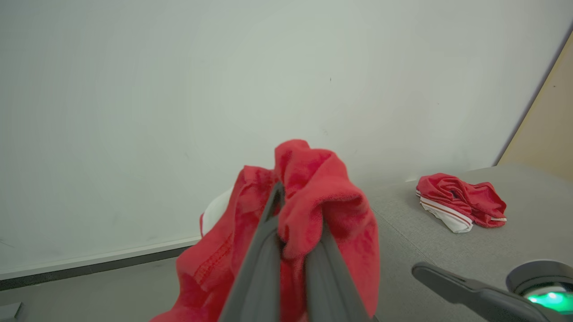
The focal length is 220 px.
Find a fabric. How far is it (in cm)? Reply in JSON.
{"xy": [472, 199], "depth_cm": 50.8}
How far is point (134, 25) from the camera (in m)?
0.43
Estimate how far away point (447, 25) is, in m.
0.74
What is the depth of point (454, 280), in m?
0.12
